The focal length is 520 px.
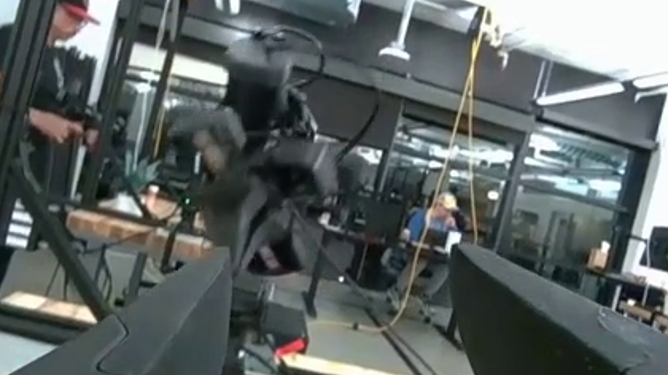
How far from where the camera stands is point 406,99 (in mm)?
4763

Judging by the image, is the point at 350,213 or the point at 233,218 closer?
the point at 233,218

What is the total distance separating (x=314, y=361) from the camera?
0.867 meters

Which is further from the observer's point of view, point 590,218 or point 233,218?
point 590,218

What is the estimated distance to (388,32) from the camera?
15.471 feet

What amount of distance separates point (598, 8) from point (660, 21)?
0.423 metres

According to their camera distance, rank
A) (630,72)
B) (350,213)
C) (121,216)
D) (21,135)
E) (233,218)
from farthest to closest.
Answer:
(630,72) > (350,213) > (121,216) > (21,135) > (233,218)

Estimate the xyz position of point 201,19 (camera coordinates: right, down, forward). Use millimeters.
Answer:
(-1069, -1346, 4060)

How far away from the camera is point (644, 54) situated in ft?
14.027

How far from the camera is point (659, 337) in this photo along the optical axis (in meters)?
0.069

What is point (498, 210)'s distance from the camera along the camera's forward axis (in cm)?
485.8

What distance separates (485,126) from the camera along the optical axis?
15.868 feet

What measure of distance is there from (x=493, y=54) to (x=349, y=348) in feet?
9.869

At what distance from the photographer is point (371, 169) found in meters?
4.748

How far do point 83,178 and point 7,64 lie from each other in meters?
1.354

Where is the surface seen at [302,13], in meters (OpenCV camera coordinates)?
(-0.288, -1.577, 4.647)

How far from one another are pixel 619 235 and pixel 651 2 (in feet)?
7.298
